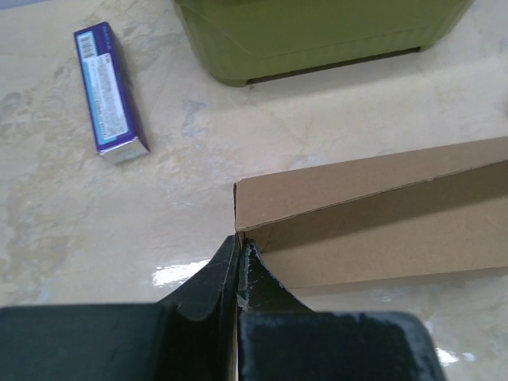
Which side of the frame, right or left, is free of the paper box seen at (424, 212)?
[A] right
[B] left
[B]

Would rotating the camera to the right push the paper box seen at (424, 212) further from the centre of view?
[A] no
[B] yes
[A]

